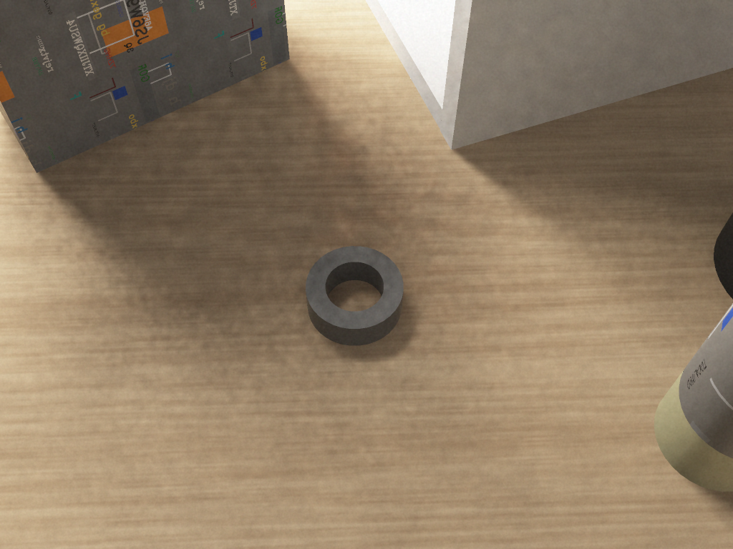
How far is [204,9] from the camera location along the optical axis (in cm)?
50.0

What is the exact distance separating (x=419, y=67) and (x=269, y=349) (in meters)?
0.220

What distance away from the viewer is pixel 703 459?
0.392 m

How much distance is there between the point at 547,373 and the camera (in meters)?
0.445

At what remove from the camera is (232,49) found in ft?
1.760

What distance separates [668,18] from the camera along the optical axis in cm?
50.4

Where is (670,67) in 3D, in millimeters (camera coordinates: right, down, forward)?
(200, -137, 546)

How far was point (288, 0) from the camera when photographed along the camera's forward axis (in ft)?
1.996

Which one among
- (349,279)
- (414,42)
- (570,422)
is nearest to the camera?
(570,422)

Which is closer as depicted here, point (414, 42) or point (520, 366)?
point (520, 366)

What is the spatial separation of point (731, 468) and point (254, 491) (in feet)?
0.746

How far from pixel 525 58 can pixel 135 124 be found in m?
0.249

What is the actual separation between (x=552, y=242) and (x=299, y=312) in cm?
15.6

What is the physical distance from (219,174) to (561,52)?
0.221 metres

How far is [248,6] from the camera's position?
20.40 inches

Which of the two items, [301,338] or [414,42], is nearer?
[301,338]

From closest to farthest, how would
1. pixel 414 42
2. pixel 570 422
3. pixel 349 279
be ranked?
1. pixel 570 422
2. pixel 349 279
3. pixel 414 42

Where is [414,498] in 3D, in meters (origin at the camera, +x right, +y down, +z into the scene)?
(0.024, 0.110, 0.407)

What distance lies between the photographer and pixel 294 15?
0.599 metres

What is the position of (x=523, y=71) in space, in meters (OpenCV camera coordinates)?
(0.094, -0.122, 0.494)

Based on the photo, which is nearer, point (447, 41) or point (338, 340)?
point (338, 340)

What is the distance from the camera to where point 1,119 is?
542 millimetres

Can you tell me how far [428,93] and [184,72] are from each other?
0.157 meters
